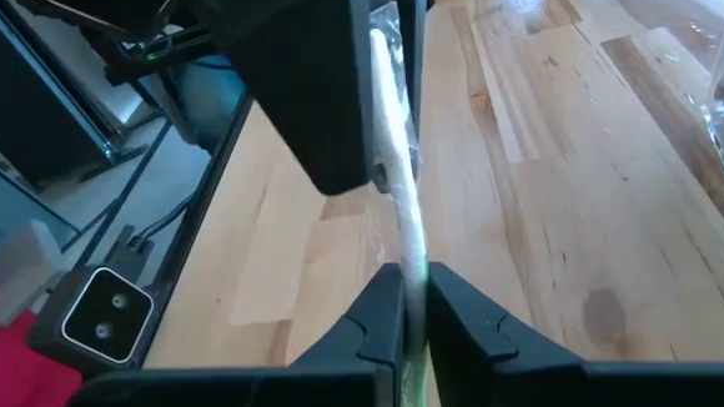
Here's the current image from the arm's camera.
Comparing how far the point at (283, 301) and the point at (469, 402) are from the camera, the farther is the point at (283, 301).
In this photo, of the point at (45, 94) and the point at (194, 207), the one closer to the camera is the point at (194, 207).
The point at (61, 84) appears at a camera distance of 83.8 inches.
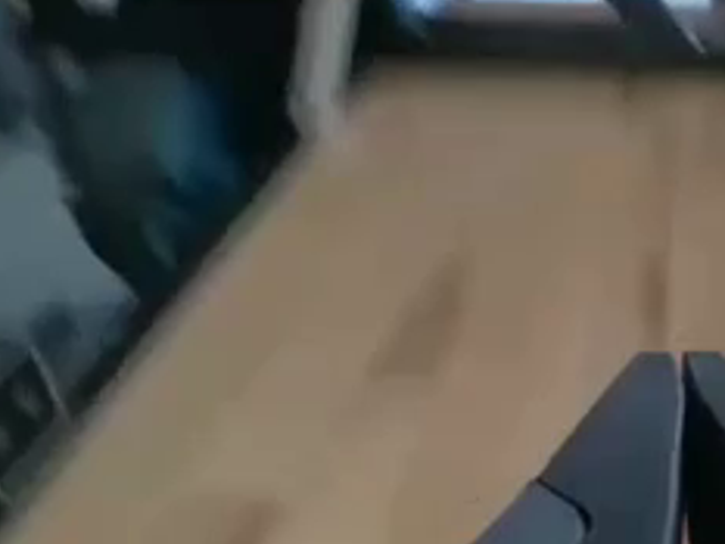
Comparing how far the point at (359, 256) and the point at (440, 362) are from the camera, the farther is the point at (359, 256).
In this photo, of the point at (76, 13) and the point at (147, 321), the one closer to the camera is the point at (147, 321).
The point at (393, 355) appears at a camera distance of 17.6 inches.
